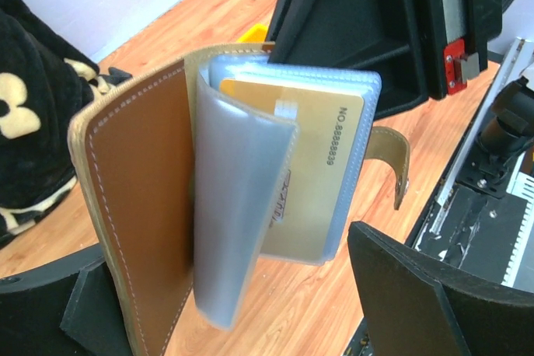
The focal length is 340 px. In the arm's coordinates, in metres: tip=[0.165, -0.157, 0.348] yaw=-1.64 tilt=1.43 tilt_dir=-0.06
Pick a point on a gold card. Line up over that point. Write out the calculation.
Gold card: pixel (325, 109)
Where the gripper would land: (253, 224)
Offset right in the picture ≈ 0.029 m
Offset up in the picture ≈ 0.022 m
Picture right, in the arm's axes = (cos(yaw), sin(yaw)) = (cos(-1.64), sin(-1.64)) = (-0.069, -0.998)
Picture up, in the arm's axes = (-sin(yaw), cos(yaw)) = (0.998, -0.069)
Move = offset right × picture right + offset up × picture up = 0.029 × (-0.069, -0.998) + 0.022 × (0.998, -0.069) = (0.020, -0.030) m
New position = tip + move = (0.165, -0.157) + (0.020, -0.030) = (0.185, -0.187) m
Length of the move = √(0.020² + (-0.030)²) = 0.036 m
Lined up before the move (within 0.02 m)? 0.036 ≥ 0.02, so no
